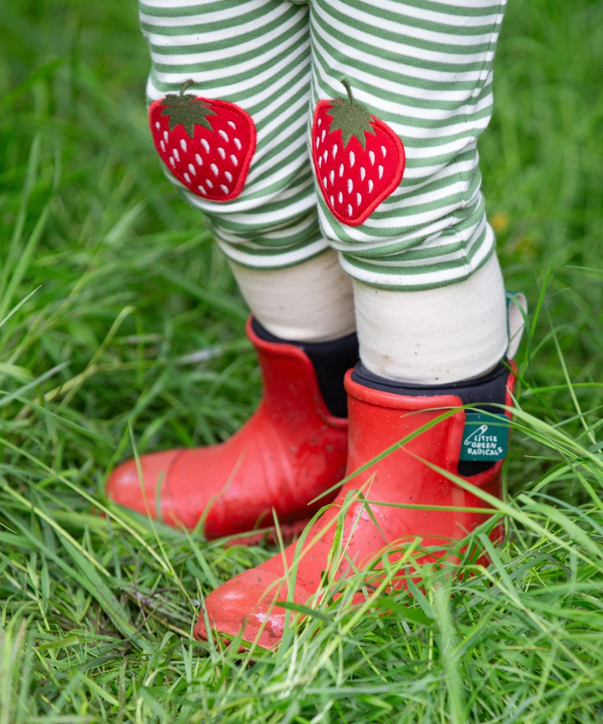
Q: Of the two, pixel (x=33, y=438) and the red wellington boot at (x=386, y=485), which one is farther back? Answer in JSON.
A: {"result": "pixel (x=33, y=438)"}
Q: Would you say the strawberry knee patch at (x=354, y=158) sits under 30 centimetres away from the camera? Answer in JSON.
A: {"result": false}
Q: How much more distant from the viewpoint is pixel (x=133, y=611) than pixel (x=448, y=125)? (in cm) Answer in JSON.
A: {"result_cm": 9.9}
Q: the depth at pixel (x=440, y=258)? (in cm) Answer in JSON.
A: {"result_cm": 54.0}
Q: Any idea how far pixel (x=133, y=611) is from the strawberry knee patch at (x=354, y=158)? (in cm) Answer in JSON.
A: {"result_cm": 27.2}
